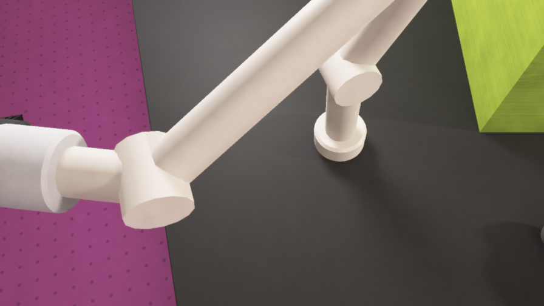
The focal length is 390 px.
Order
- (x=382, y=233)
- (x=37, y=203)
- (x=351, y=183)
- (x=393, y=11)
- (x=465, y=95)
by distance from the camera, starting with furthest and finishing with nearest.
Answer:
(x=465, y=95), (x=351, y=183), (x=382, y=233), (x=393, y=11), (x=37, y=203)

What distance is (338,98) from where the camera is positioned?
42.6 centimetres

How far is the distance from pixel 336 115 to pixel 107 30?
1546 millimetres

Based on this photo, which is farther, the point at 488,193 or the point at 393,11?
the point at 488,193

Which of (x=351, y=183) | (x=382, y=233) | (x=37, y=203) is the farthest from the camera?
(x=351, y=183)

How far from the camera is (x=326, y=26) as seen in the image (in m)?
0.285

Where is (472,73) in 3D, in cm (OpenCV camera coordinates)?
(30.5, -12.1, 59.6)

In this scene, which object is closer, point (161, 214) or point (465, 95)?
point (161, 214)

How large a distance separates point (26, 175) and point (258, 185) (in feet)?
1.035

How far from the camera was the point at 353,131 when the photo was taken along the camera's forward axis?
1.736ft

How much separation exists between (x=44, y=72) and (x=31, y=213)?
2.076ft

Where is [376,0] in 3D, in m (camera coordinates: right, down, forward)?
(0.076, -0.112, 0.287)

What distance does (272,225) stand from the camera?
20.87 inches

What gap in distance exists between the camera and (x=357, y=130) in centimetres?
54.6

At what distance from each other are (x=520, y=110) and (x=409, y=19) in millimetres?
254

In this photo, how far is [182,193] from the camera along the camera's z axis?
299 mm

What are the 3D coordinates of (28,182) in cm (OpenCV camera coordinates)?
(-18.2, 2.2, 29.2)

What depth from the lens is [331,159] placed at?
1.843ft

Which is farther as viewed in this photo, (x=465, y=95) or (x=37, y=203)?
(x=465, y=95)

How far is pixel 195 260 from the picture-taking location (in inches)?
20.38

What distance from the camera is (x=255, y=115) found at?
11.90 inches

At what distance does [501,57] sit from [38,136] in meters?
0.528

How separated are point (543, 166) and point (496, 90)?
0.416 ft
